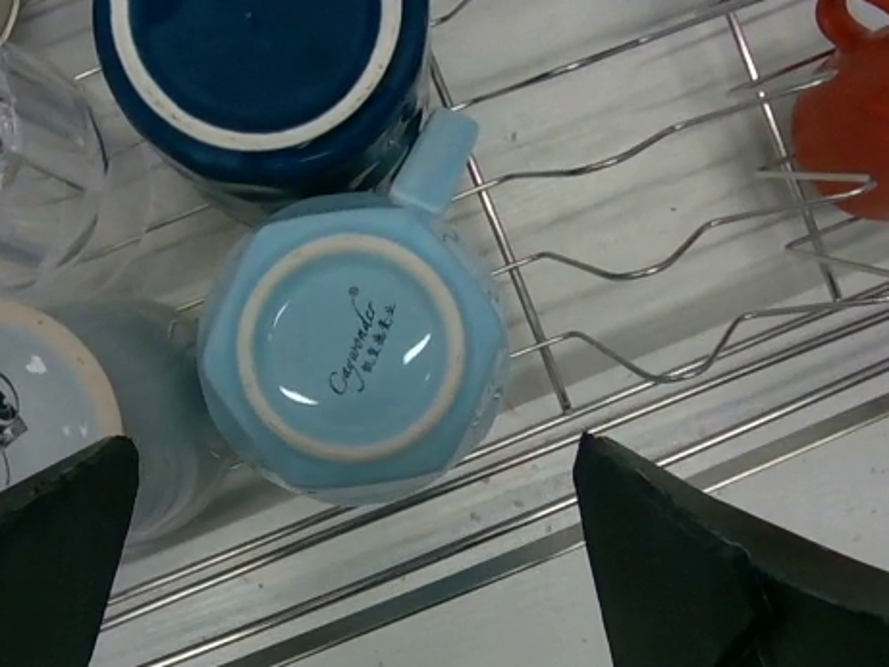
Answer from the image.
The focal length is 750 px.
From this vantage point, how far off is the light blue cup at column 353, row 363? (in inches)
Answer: 6.1 in
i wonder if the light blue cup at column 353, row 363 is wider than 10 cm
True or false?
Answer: False
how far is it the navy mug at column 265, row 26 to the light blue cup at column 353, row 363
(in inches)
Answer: 3.4 in
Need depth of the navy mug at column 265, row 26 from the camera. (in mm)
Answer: 180 mm
